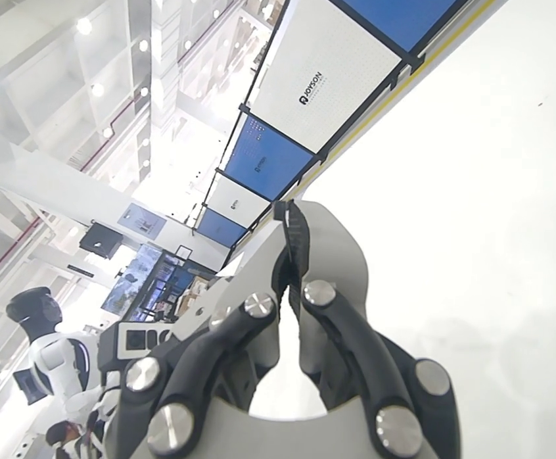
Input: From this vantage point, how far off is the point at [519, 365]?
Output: 5.7 inches
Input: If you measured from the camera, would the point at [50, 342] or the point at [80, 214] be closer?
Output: the point at [50, 342]
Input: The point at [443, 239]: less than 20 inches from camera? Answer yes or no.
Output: yes
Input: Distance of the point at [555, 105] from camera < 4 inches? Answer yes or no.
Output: no
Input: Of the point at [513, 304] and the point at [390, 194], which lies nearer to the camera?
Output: the point at [513, 304]
